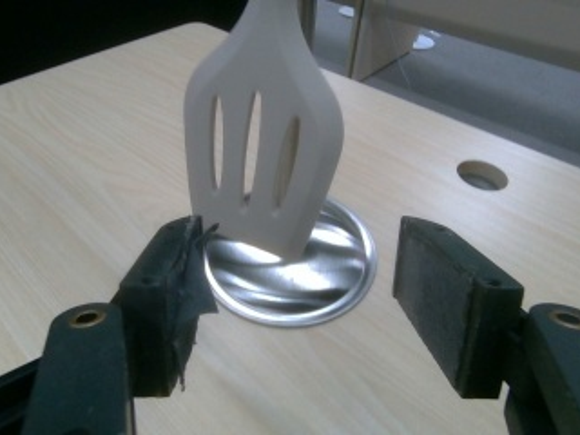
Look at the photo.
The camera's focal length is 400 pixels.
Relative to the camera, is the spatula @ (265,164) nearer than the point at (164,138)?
yes

